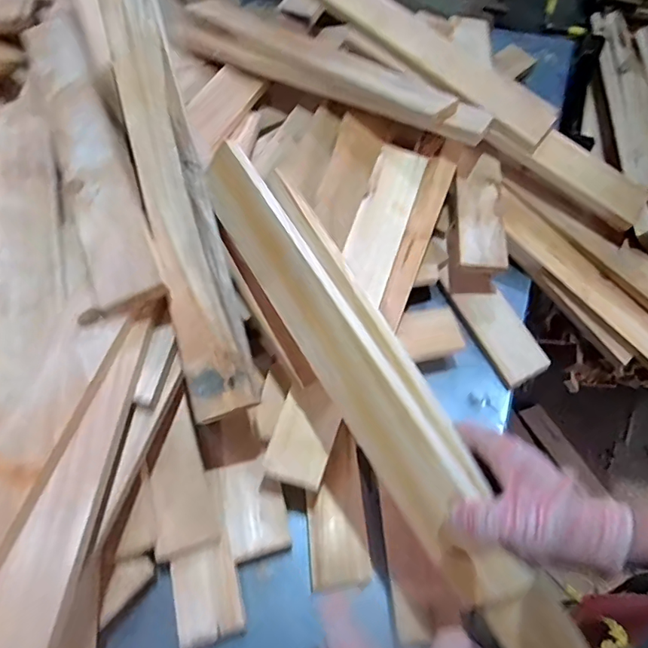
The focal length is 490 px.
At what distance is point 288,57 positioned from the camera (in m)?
0.740

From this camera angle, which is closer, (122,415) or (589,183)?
(122,415)

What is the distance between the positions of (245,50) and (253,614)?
78.1 centimetres

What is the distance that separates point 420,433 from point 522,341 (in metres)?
0.331

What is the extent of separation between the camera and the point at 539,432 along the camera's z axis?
1373 mm

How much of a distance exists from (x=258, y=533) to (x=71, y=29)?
0.742 meters

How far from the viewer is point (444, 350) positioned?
653 millimetres

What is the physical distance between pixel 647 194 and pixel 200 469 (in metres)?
0.761

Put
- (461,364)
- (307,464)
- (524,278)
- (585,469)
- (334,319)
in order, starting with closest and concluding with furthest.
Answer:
(334,319)
(307,464)
(461,364)
(524,278)
(585,469)

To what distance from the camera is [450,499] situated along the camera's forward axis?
0.398m

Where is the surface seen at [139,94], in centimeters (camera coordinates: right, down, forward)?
(-21.5, -27.0, 60.4)

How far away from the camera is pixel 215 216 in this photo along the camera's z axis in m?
0.569

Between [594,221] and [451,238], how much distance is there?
0.223m

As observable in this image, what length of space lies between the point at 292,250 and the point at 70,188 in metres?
0.302

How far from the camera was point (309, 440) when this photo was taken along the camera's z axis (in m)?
0.549

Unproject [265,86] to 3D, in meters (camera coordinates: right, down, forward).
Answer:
(-0.090, -0.373, 0.792)

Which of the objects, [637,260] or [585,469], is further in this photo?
[585,469]

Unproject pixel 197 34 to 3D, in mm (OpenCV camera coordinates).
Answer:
(-196, -454, 802)

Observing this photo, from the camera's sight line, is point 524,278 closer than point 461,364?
No

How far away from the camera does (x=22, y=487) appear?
17.02 inches

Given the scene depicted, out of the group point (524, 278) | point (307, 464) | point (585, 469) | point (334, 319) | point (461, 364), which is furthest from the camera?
point (585, 469)

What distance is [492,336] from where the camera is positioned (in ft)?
2.254

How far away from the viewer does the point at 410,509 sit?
0.424m
